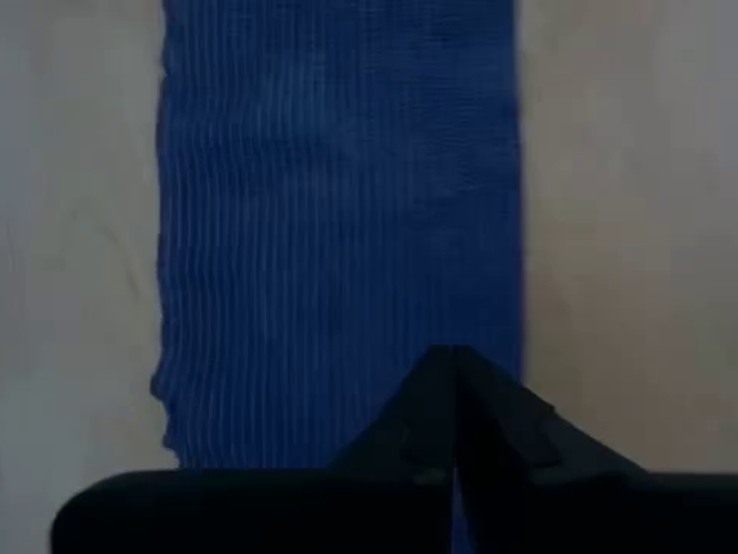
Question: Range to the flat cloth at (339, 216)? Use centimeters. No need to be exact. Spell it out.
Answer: Fourteen centimetres

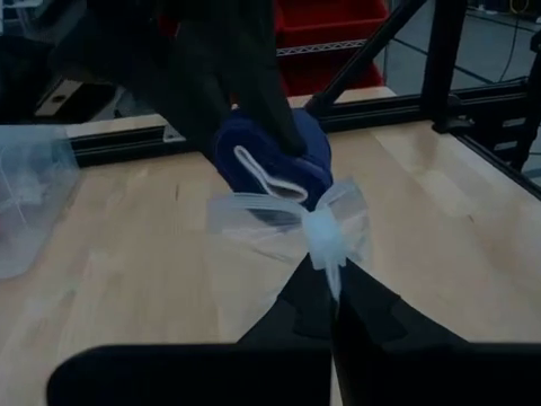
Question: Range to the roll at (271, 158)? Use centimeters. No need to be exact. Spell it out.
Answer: Twelve centimetres

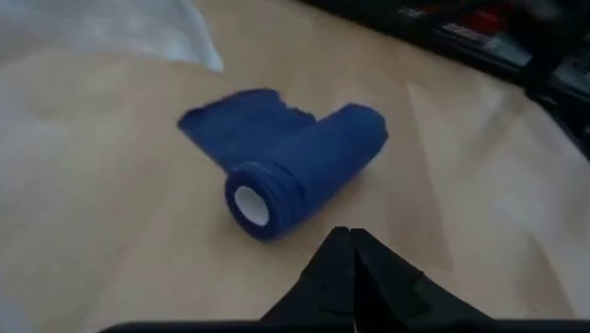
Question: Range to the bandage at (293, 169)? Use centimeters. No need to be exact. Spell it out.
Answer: Eighteen centimetres

